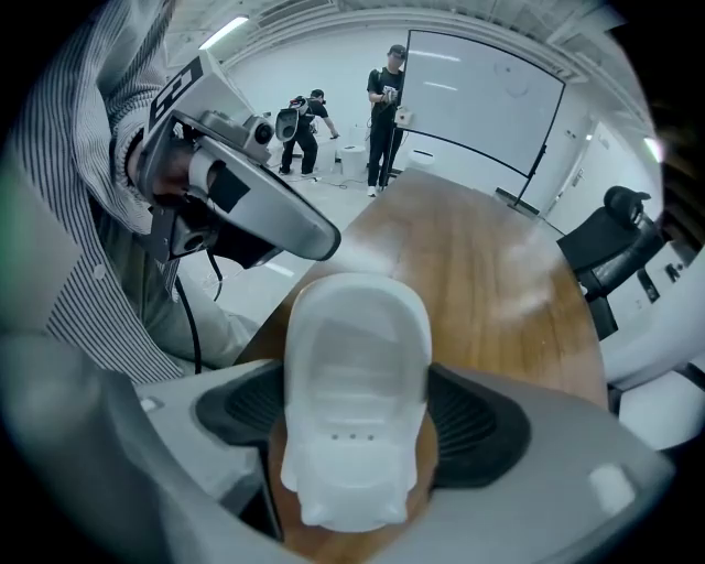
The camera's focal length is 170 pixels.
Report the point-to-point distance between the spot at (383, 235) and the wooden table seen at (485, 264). 6.7 inches.
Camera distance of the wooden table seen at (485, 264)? 8.8 inches.
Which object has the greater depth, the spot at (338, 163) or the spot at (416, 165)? The spot at (338, 163).
